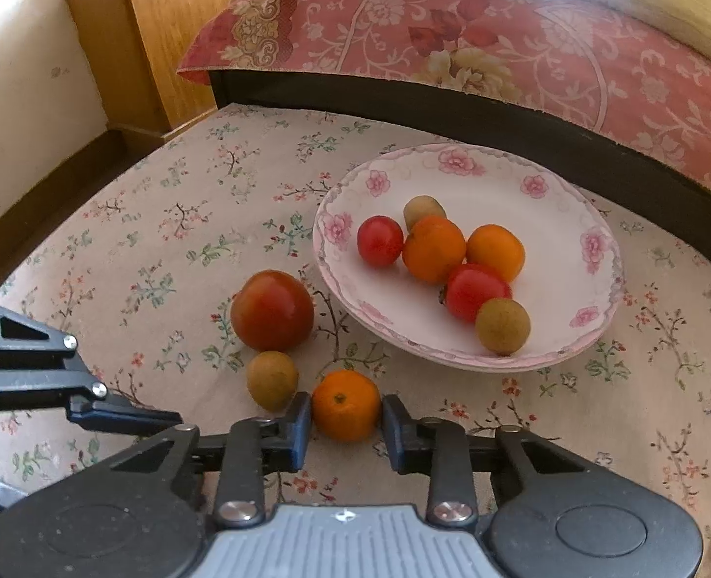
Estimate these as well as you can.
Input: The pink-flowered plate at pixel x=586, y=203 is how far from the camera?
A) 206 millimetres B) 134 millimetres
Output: A) 206 millimetres
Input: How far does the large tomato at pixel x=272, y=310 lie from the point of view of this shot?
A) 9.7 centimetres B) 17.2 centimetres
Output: B) 17.2 centimetres
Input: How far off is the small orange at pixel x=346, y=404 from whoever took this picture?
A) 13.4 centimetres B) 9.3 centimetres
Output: A) 13.4 centimetres
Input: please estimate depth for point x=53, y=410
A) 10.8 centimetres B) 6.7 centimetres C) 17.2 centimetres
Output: C) 17.2 centimetres
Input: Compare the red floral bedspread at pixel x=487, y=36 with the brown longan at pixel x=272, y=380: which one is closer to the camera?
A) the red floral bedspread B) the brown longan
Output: B) the brown longan
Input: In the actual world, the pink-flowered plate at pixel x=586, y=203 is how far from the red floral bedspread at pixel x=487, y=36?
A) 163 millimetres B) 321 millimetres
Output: A) 163 millimetres
